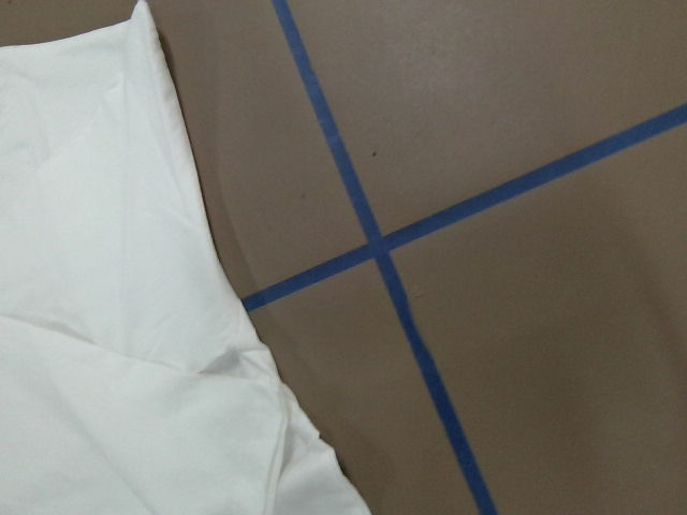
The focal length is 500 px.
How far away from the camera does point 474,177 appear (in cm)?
29.9

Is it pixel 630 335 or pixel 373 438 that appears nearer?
pixel 630 335

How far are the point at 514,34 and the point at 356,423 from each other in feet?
0.84

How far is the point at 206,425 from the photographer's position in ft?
1.06

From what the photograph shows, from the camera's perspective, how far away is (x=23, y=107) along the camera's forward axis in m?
0.40

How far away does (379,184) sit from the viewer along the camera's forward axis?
314 millimetres

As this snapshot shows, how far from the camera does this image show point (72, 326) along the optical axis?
36.0cm

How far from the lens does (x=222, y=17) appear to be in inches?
14.09

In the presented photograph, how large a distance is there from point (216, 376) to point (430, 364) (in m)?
0.14

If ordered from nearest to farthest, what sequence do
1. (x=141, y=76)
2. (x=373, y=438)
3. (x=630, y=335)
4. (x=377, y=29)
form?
1. (x=630, y=335)
2. (x=373, y=438)
3. (x=377, y=29)
4. (x=141, y=76)

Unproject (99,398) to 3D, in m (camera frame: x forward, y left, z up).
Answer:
(0.339, 0.168, -0.098)

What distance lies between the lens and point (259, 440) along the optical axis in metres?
0.31

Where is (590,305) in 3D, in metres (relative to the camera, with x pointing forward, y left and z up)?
(0.275, -0.136, -0.027)

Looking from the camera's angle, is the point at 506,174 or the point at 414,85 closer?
the point at 506,174

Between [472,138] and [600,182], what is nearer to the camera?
[600,182]

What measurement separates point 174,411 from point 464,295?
0.20m

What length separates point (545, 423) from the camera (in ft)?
0.90

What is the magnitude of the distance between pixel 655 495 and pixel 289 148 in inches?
11.44

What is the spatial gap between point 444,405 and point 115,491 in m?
0.23

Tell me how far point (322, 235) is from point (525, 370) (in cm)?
14.6

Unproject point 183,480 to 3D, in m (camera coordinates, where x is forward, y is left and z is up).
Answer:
(0.314, 0.102, -0.142)

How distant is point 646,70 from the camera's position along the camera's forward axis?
27.9 centimetres

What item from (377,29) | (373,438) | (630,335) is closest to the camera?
(630,335)
